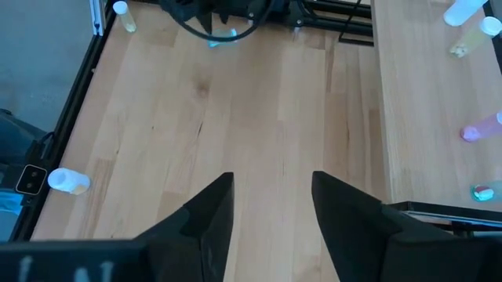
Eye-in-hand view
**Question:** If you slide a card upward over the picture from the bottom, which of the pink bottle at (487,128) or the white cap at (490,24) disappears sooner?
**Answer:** the pink bottle

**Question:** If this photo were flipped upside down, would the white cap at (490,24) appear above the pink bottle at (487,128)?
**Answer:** no

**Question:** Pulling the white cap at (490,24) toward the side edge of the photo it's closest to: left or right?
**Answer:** right

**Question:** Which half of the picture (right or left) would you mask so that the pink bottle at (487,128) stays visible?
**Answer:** left

